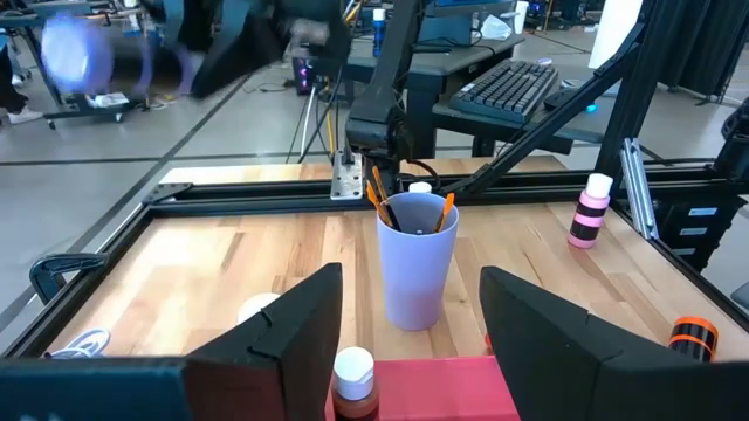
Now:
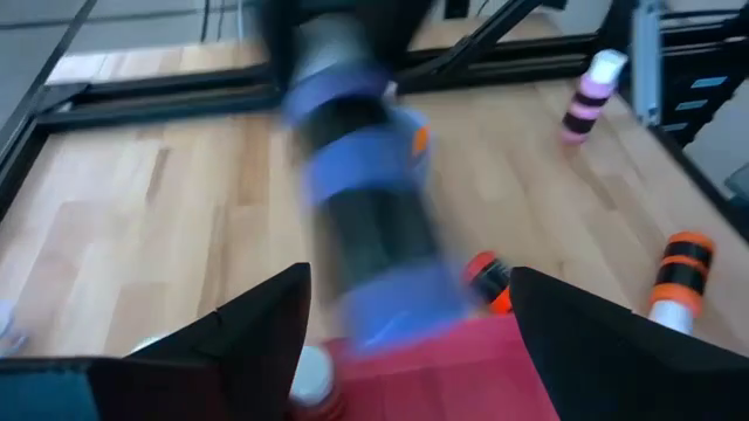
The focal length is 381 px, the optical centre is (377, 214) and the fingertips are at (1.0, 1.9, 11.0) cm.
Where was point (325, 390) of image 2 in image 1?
[365, 384]
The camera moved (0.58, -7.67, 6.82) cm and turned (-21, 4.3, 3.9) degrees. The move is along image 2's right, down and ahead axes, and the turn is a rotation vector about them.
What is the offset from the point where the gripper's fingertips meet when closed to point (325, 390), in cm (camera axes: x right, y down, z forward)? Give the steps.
In image 1: (365, 384)
Lens distortion: small
Corrected for the turn = (365, 384) rotated by (21, -4.3, -3.9) degrees = (344, 236)
Parallax in y = 236 − 390 = -154 px
Pixels from centre = 236 − 214 = 22 px
Depth = (focal length × move down − pixels from centre × move ahead) ÷ parallax = (381 × (-7.67) − 22 × 6.82) ÷ (-154) = (-2922.27 − 150.04) ÷ (-154) = -3072.31 ÷ (-154) = 20.0 cm
Right of the camera = (x − centre x) × depth ÷ focal length = (325 − 377) × 20.0 ÷ 381 = -2.7 cm
Down from the camera = (y − centre y) × depth ÷ focal length = (390 − 214) × 20.0 ÷ 381 = 9.2 cm
From the fingertips = (right, down, depth) − fingertips = (-2.7, 9.2, 20.0) − (1.0, 1.9, 11.0) = (-3.7, 7.3, 9.0) cm
Would the fingertips close on that exact spot? no
